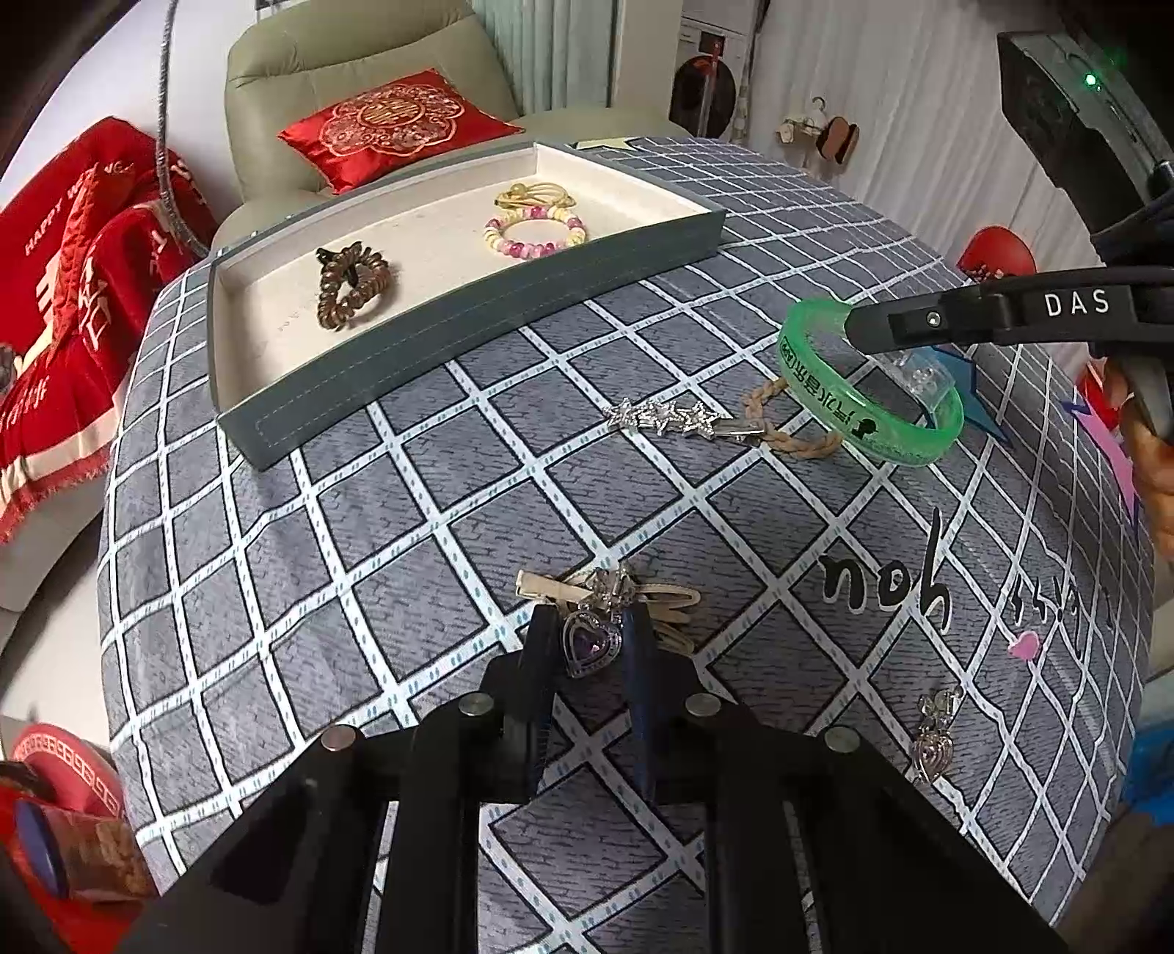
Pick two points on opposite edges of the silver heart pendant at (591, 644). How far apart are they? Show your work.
True span ≈ 1.9 cm
Edges: (585, 609), (597, 671)
Apparent span = √((597 - 585)² + (671 - 609)²) = 63 px
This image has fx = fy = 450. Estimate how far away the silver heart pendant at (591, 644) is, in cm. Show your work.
Depth = focal length × true span / apparent span = 450 × 1.9 / 63 = 13.6 cm
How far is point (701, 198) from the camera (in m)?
0.236
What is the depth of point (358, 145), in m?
0.573
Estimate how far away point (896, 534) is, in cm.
15.3
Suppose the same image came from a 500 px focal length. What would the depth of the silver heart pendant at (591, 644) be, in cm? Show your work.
Depth = focal length × true span / apparent span = 500 × 1.9 / 63 = 15.1 cm
